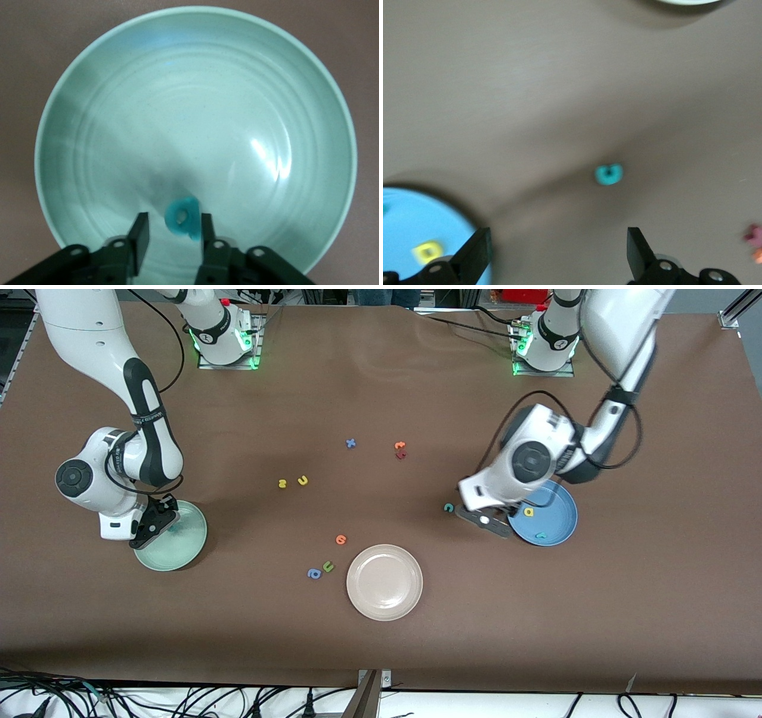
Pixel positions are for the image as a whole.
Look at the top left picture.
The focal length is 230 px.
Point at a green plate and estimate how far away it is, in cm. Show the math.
Pixel: (296, 107)
Endpoints: (35, 145), (356, 145)
Span in pixels = 356 − 35 = 321 px
Real span ≈ 19.0 cm
Depth = focal length × real span ÷ span in pixels = 230 × 19.0 ÷ 321 = 13.6 cm
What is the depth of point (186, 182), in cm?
16.2
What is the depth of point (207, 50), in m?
0.139
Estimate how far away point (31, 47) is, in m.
0.150
